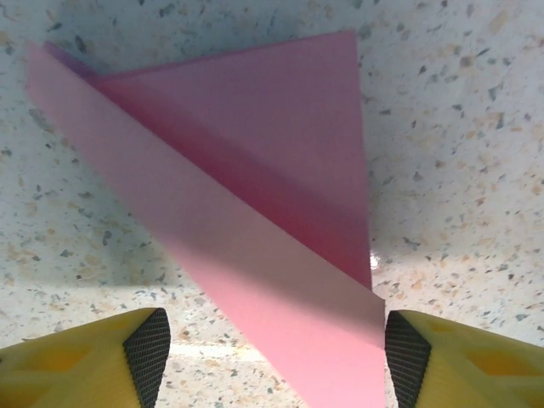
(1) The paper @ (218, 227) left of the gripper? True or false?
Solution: true
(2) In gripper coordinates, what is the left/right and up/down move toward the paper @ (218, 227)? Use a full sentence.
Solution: The alignment correction needed for the paper @ (218, 227) in the gripper's frame is 1.6 centimeters to the left and 2.6 centimeters up.
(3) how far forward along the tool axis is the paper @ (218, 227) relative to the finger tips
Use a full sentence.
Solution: In the gripper's forward direction, the gap from the tips to the paper @ (218, 227) measures 0.9 centimeters.
